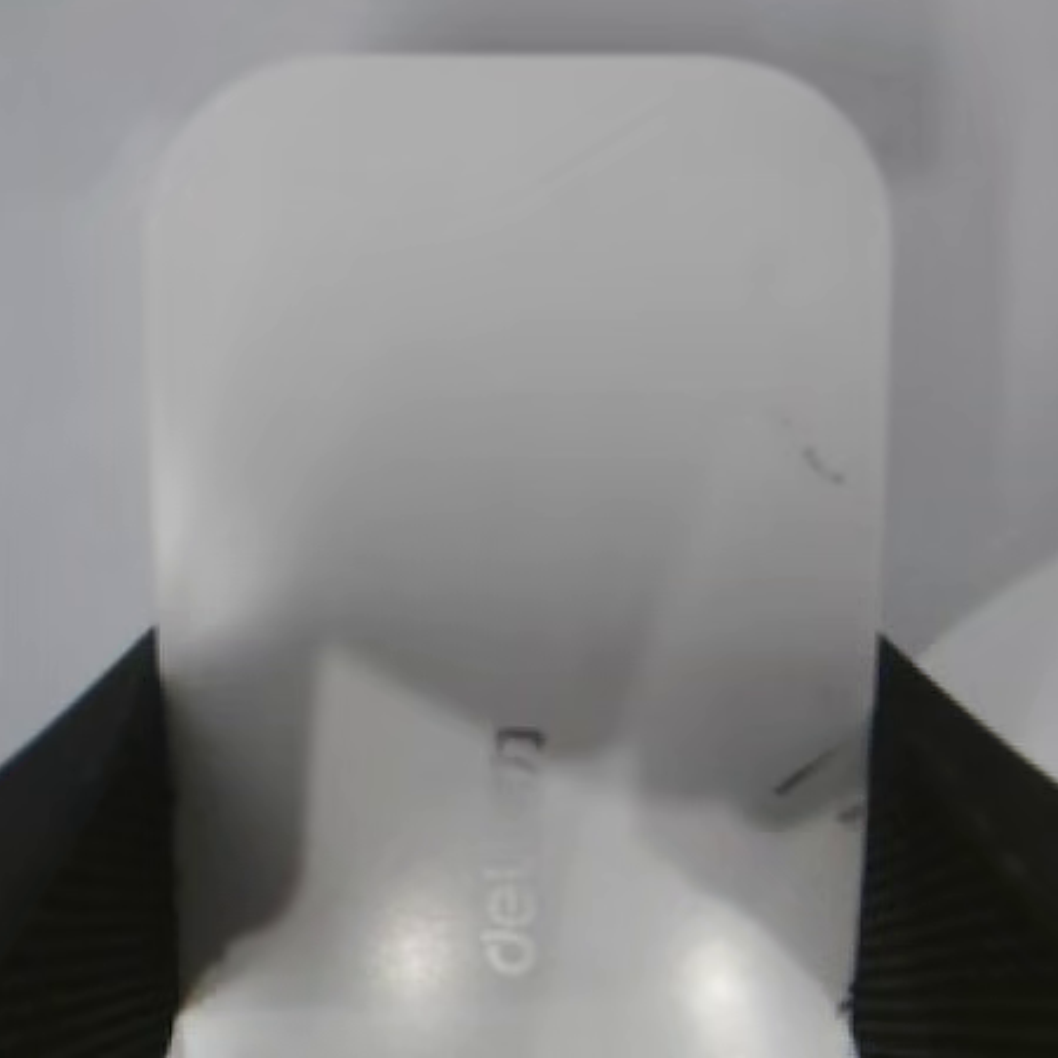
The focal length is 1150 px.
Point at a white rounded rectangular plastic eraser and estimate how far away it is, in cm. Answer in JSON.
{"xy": [520, 335], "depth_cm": 9.4}
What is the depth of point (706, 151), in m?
0.09
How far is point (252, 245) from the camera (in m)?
0.09
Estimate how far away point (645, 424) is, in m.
0.10
